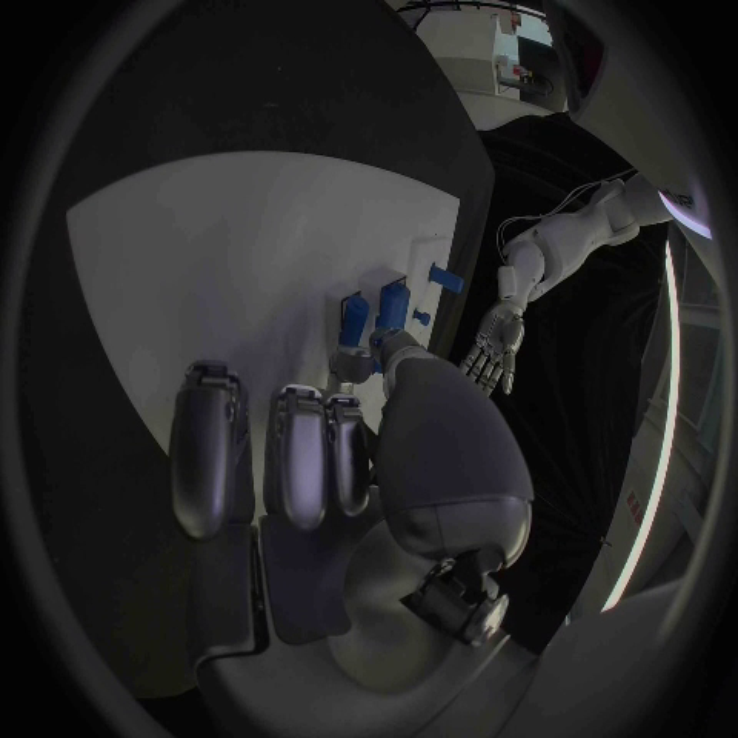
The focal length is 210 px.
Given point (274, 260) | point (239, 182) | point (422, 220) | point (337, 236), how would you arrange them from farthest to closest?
point (422, 220) → point (337, 236) → point (274, 260) → point (239, 182)

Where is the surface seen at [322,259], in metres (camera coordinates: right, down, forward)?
(-0.024, -0.051, 0.115)

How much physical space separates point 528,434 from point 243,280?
3.305ft

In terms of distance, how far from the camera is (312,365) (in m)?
0.144

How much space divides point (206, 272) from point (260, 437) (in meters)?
0.089

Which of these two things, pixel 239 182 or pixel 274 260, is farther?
pixel 274 260

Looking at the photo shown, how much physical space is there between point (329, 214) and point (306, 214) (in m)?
0.017

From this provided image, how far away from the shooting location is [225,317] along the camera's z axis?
0.266ft

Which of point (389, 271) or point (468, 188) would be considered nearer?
point (389, 271)

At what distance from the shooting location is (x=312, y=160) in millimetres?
84

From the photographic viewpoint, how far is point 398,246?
17.7cm

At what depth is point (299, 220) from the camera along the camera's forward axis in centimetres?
9.3

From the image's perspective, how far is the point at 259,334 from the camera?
10.0 centimetres

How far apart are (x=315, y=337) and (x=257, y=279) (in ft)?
0.180

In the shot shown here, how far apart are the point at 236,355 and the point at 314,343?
0.055m

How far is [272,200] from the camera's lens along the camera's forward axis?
0.078 m

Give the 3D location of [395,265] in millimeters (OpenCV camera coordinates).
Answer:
(30, -77, 184)

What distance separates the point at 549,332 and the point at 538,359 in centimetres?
10.2

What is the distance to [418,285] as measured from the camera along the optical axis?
23.2 cm

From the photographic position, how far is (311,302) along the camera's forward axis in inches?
4.77

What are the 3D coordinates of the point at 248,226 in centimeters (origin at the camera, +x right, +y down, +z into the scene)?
(-5.0, -4.9, 7.4)

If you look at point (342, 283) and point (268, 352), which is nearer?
point (268, 352)

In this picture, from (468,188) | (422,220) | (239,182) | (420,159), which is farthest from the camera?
(468,188)
